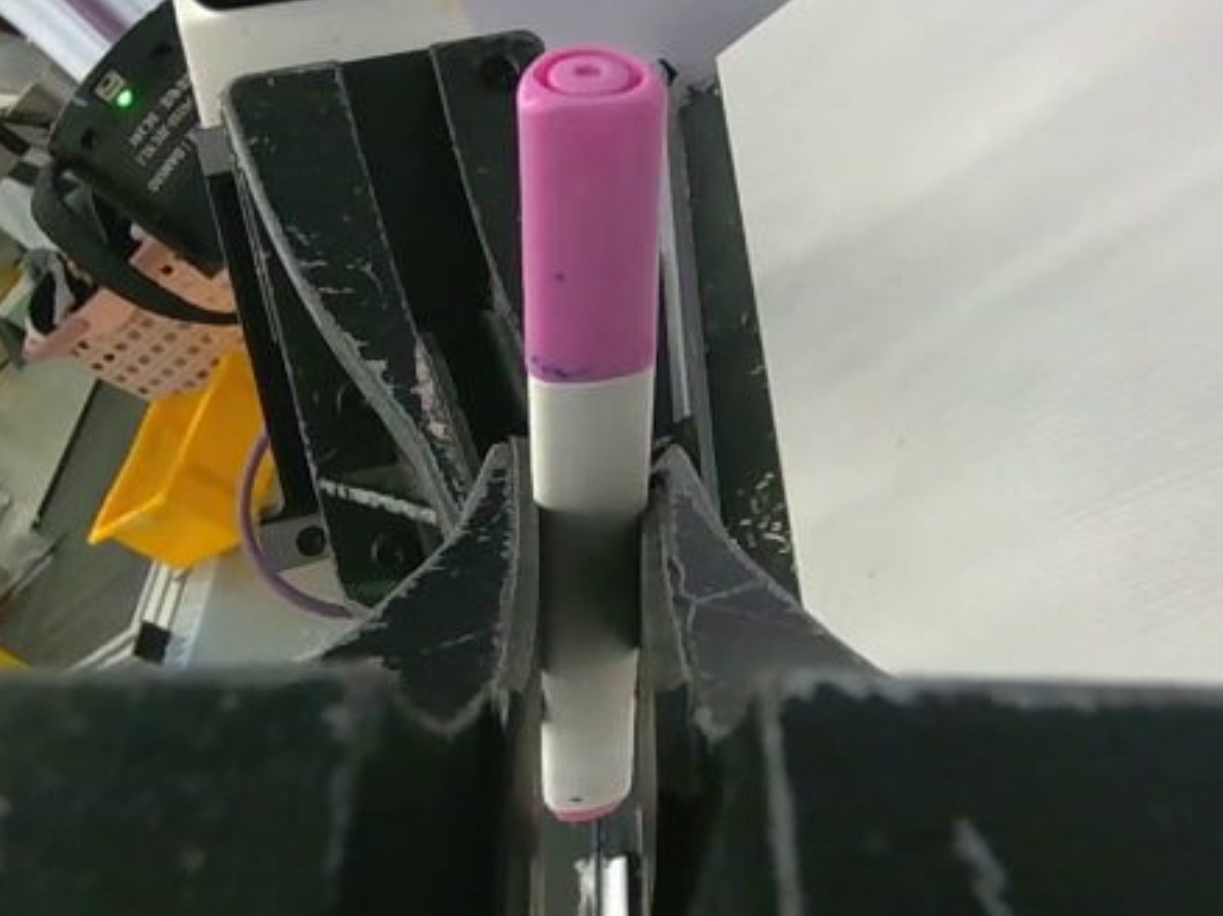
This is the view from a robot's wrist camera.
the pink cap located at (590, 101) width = 0.5 in
